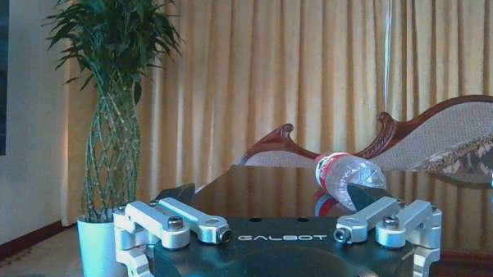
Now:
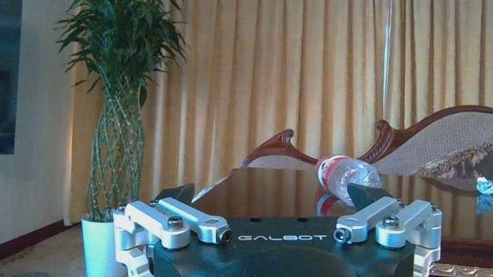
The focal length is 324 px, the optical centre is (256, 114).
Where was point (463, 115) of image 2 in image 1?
[468, 105]
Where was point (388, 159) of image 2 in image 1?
[391, 152]
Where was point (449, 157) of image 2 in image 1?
[454, 149]
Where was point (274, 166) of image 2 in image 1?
[273, 163]
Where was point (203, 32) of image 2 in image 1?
[199, 26]
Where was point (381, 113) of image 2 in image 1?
[382, 105]
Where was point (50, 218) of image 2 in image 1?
[48, 218]
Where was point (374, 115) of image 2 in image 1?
[375, 108]
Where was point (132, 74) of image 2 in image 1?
[125, 70]
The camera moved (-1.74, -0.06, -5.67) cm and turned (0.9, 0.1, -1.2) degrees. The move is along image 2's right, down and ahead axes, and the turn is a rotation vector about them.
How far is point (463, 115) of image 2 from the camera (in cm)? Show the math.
Match in image 1: (468, 105)
Lens distortion: small
With the camera's turn undone = (468, 105) rotated by (-0.9, -0.1, 1.2) degrees = (467, 115)
Shift in x = 467 - 463 = 4 px, too small to triangulate
Depth by eye ≈ 185.1 cm
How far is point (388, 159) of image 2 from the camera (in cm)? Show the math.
Match in image 1: (391, 152)
Lens distortion: small
With the camera's turn undone = (391, 152) rotated by (-0.9, -0.1, 1.2) degrees = (390, 160)
Shift in x = 390 - 388 = 2 px, too small to triangulate
Depth by eye ≈ 187.7 cm
